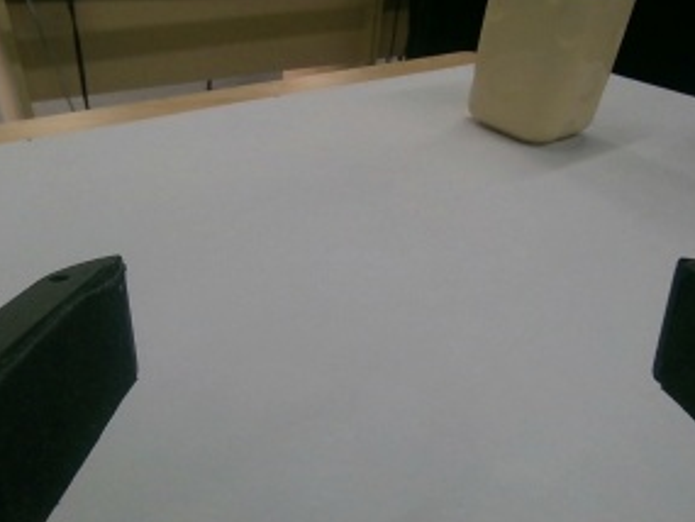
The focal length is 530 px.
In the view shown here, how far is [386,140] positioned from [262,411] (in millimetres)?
262

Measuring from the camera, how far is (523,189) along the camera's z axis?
0.346 meters

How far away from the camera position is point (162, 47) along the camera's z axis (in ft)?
4.860

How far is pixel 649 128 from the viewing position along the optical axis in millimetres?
466

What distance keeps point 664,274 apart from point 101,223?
11.63 inches

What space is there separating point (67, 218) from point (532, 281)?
0.797 feet

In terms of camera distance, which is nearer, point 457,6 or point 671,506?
point 671,506

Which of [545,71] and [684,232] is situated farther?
[545,71]

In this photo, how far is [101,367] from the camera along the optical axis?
8.1 centimetres

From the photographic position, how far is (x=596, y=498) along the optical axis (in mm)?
168

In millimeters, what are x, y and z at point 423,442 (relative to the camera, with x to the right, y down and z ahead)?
(26, 62, 180)

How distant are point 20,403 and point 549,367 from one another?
19.7 cm

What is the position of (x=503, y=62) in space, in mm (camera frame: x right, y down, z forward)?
(117, -149, 398)

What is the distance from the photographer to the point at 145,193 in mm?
305

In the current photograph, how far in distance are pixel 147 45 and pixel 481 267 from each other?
1470 mm

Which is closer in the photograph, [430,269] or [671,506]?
[671,506]

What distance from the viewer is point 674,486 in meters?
0.174

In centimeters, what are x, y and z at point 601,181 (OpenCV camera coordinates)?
(17.4, -5.4, 36.5)

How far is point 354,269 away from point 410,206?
0.076 meters

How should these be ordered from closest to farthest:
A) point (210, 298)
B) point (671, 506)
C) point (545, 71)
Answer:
point (671, 506) → point (210, 298) → point (545, 71)

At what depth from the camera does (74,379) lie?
7.3 centimetres

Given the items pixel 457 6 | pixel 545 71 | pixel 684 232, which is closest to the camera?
pixel 684 232

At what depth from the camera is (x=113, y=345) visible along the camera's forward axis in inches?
3.32
